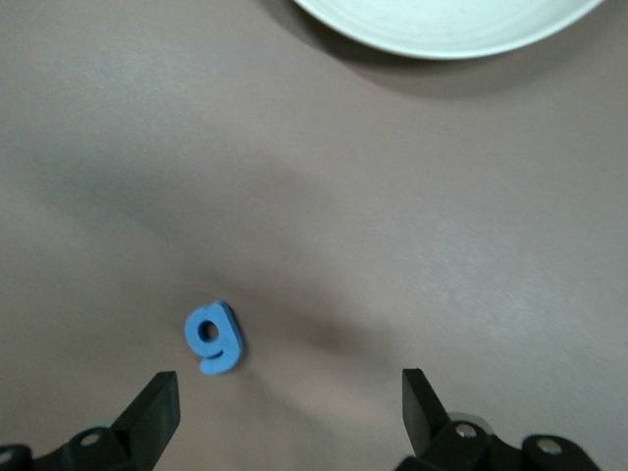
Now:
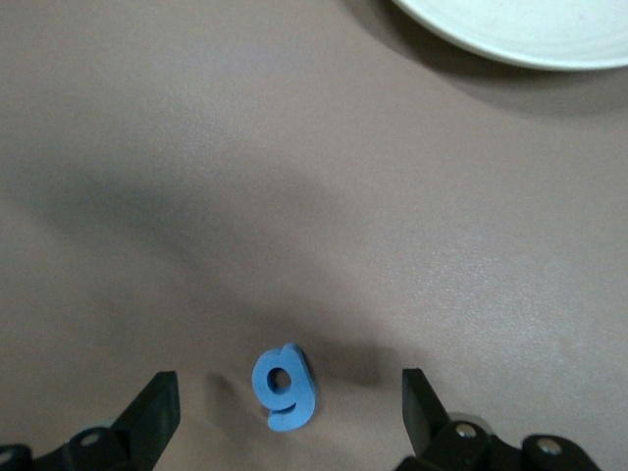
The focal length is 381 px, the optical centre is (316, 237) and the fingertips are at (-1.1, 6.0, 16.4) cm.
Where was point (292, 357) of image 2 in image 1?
[219, 312]
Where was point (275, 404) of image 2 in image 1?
[205, 351]
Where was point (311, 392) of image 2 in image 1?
[236, 341]
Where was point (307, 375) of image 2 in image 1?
[232, 327]
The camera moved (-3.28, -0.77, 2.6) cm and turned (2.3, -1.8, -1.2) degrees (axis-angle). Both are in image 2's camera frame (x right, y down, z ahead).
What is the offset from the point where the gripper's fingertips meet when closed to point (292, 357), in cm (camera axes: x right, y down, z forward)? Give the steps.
Same point in image 1: (219, 312)
Lens distortion: small
Corrected for the turn = (219, 312) rotated by (-2.3, 1.8, 1.2) degrees = (229, 325)
Parallax in x = 229 - 292 = -63 px
Pixels from centre = 229 - 316 = -87 px
Depth = (focal length * move right - pixels from centre * move ahead) / parallax = (381 * (-3.28) - (-87) * 2.6) / (-63) = (-1249.68 - (-226.2)) / (-63) = -1023.48 / (-63) = 16.2 cm
Right of the camera = (x - centre x) * depth / focal length = (292 - 316) * 16.2 / 381 = -1.0 cm
Down from the camera = (y - centre y) * depth / focal length = (357 - 237) * 16.2 / 381 = 5.1 cm
Offset = (right, down, depth) - fingertips = (-1.0, 5.1, 16.2) - (-1.1, 6.0, 16.4) = (0.1, -0.9, -0.2) cm
Would closing now pinch that exact spot? yes
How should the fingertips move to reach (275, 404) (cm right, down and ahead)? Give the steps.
Same point in image 1: (205, 351)
Lens distortion: small
Corrected for the turn = (205, 351) rotated by (-2.3, 1.8, 1.2) degrees = (214, 365)
Parallax in x = 214 - 275 = -61 px
Pixels from centre = 214 - 316 = -102 px
Depth = (focal length * move right - pixels from centre * move ahead) / parallax = (381 * (-3.28) - (-102) * 2.6) / (-61) = (-1249.68 - (-265.2)) / (-61) = -984.48 / (-61) = 16.1 cm
Right of the camera = (x - centre x) * depth / focal length = (275 - 316) * 16.1 / 381 = -1.7 cm
Down from the camera = (y - centre y) * depth / focal length = (404 - 237) * 16.1 / 381 = 7.1 cm
Offset = (right, down, depth) - fingertips = (-1.7, 7.1, 16.1) - (-1.1, 6.0, 16.4) = (-0.6, 1.1, -0.3) cm
Would closing now pinch that exact spot? maybe
